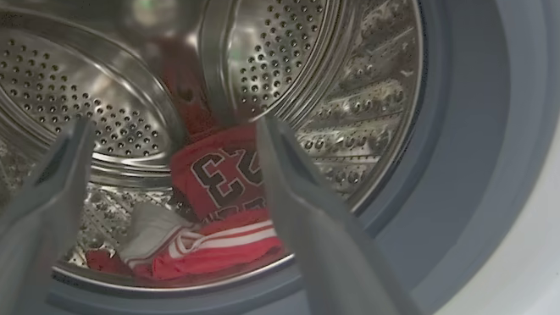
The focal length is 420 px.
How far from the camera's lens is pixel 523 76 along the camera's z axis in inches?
8.14

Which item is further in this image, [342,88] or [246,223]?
[342,88]

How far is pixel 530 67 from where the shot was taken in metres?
0.204

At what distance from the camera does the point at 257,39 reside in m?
0.572

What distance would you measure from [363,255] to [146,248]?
34.9cm

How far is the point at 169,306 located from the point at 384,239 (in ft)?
0.544

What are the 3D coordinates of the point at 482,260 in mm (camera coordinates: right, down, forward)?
(112, 57, 275)

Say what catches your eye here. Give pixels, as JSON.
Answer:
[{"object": "clothes", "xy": [219, 209]}]

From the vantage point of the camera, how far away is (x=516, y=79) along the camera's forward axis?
207mm

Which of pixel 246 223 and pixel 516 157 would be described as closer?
pixel 516 157

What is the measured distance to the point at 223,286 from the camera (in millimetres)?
350

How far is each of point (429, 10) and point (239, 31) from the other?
13.98 inches

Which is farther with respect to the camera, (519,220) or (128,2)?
(128,2)

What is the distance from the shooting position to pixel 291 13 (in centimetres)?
57.4

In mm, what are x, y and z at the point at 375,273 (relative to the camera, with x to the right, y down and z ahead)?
(13, 17, 67)

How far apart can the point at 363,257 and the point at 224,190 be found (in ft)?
1.569

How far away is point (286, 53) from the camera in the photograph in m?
0.600

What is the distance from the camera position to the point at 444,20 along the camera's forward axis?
0.232 m
